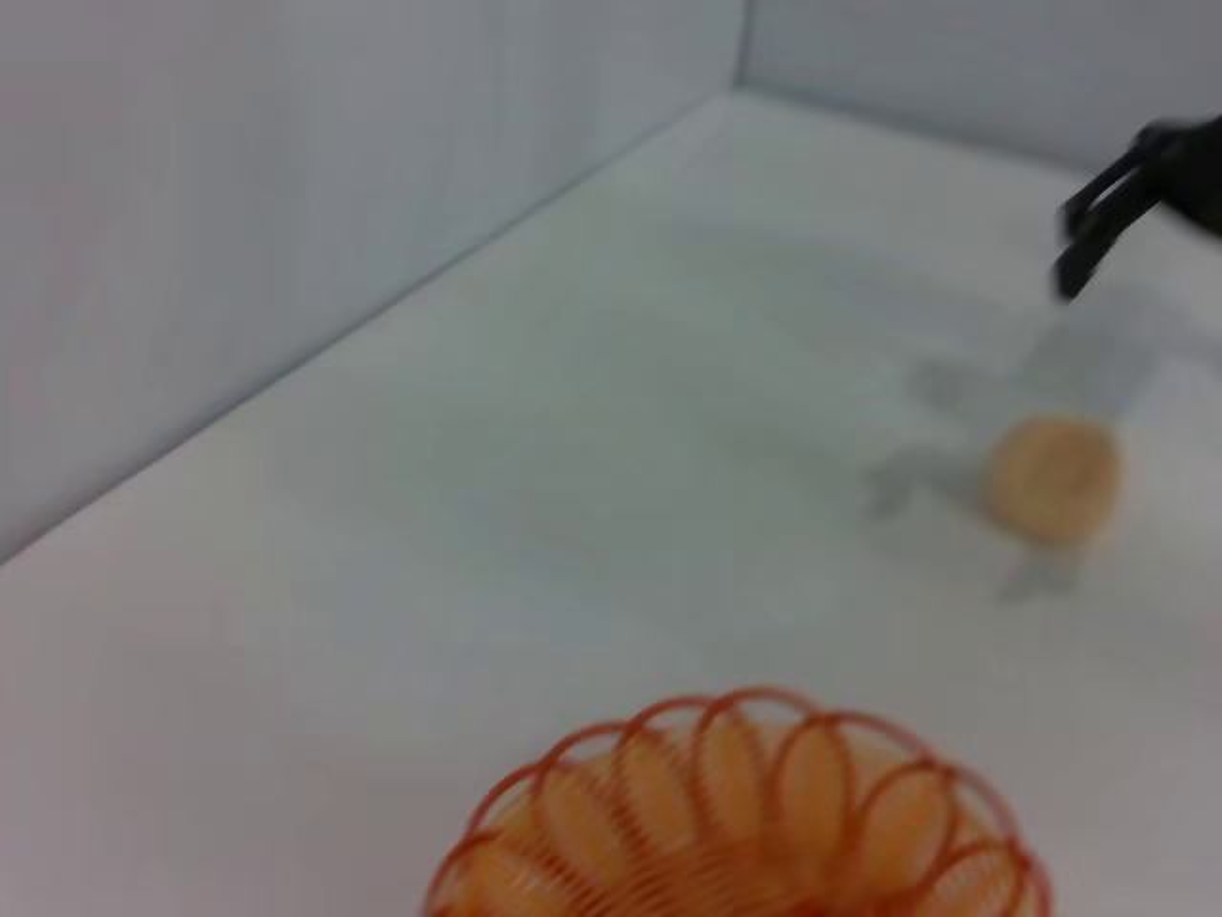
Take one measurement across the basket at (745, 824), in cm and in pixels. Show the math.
Physical size ≈ 18.9 cm
Opposite edges: (482, 802), (1001, 802)
Size in the image = 1001 − 482 = 519 px
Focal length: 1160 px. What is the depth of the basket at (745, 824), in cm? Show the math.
Depth = focal length × physical size ÷ size in the image = 1160 × 18.9 ÷ 519 = 42.2 cm
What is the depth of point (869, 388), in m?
0.647
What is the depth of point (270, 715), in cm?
42.9
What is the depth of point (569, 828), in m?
0.367
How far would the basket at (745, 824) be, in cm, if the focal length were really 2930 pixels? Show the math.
Depth = focal length × physical size ÷ size in the image = 2930 × 18.9 ÷ 519 = 106.7 cm
